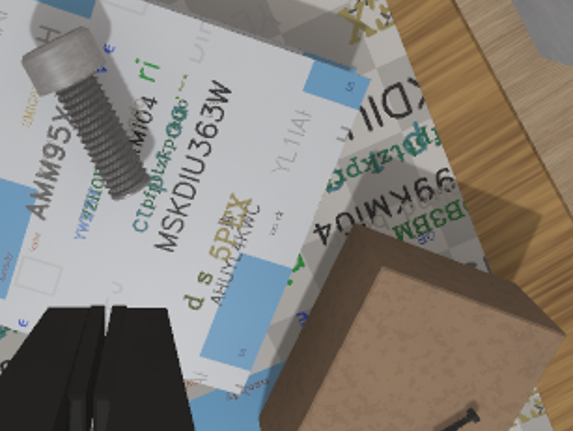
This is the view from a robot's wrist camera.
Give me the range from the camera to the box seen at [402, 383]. roughly 27.5 cm
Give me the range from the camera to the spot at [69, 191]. roughly 25.0 cm
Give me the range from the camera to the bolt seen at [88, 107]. roughly 22.3 cm
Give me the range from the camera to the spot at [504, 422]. roughly 28.7 cm
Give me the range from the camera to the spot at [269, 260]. roughly 27.2 cm
